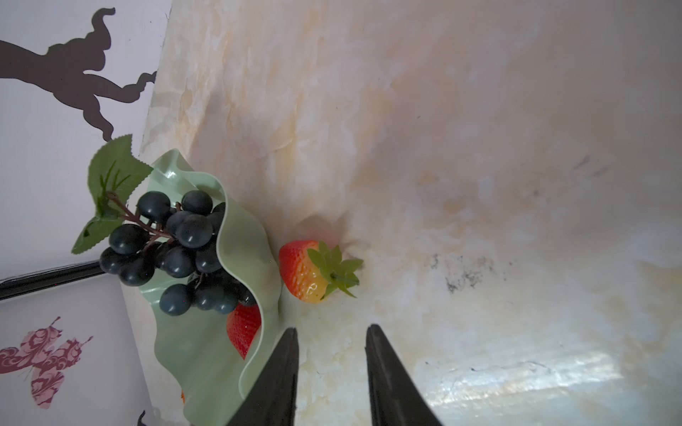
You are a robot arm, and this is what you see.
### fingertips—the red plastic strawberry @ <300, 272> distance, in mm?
That's about 65mm.

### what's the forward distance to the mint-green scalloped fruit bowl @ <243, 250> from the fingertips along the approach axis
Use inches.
2.9in from the fingertips.

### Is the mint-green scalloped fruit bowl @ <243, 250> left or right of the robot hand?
I'd say left.

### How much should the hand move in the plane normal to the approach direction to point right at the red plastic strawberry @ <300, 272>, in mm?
Move 19mm left and 21mm down.

